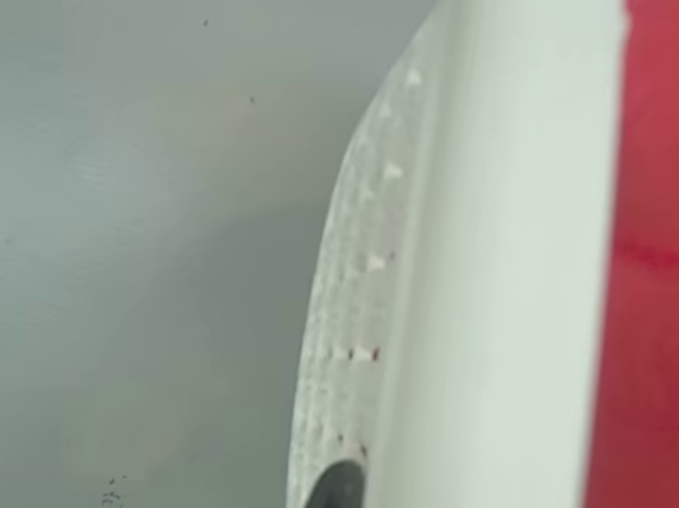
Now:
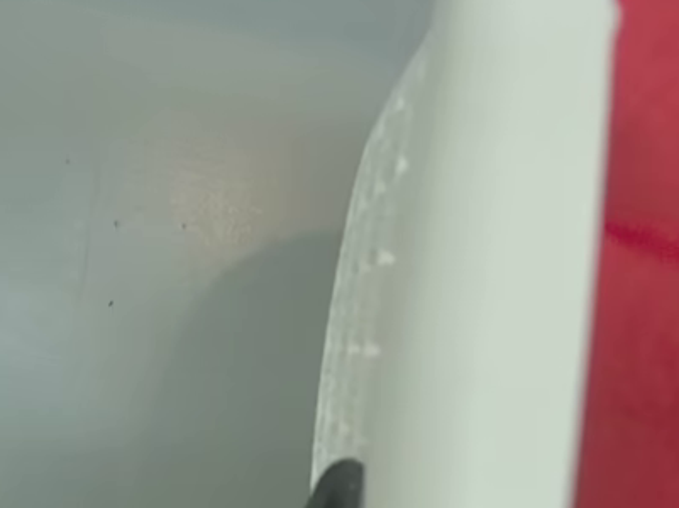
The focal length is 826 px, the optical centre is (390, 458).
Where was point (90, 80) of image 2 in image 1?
out of view
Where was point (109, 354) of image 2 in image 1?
out of view
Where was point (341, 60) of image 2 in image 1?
out of view
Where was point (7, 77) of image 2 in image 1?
out of view
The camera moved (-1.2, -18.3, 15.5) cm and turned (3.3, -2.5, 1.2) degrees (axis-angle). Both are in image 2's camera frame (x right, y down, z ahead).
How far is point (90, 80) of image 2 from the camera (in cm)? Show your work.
Match in image 1: out of view, so can't triangulate
Estimated depth ~ 19.1 cm
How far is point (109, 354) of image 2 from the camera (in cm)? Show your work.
Match in image 1: out of view, so can't triangulate
Estimated depth ~ 20.5 cm
